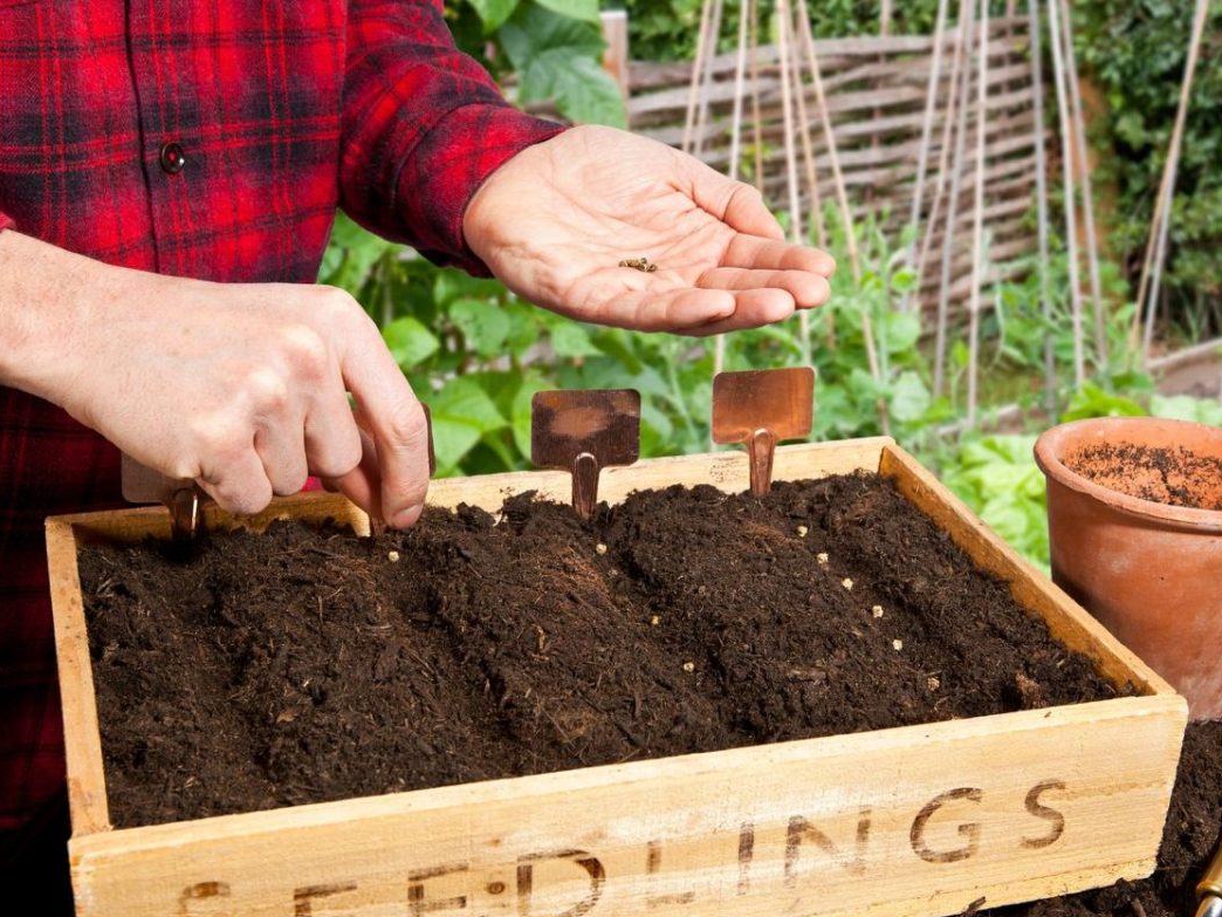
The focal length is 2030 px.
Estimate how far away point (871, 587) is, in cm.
96.6
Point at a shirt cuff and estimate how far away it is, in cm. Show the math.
Position in the image: (460, 175)
Edge pixels: (418, 246), (505, 105)
Size in the image = sqrt((505 - 418)^2 + (246 - 105)^2) = 166 px
True size: about 8.7 cm
Distance = focal length * true size / size in the image = 2030 * 8.7 / 166 = 106.4 cm
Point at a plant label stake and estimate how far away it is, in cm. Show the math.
Position in the image: (762, 415)
Edge pixels: (749, 490), (777, 370)
Size in the image = sqrt((777 - 749)^2 + (490 - 370)^2) = 123 px
True size: about 6.2 cm
Distance = focal length * true size / size in the image = 2030 * 6.2 / 123 = 102.3 cm
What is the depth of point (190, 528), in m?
0.94
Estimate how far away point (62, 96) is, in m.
0.96
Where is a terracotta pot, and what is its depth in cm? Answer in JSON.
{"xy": [1182, 553], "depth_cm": 93.1}
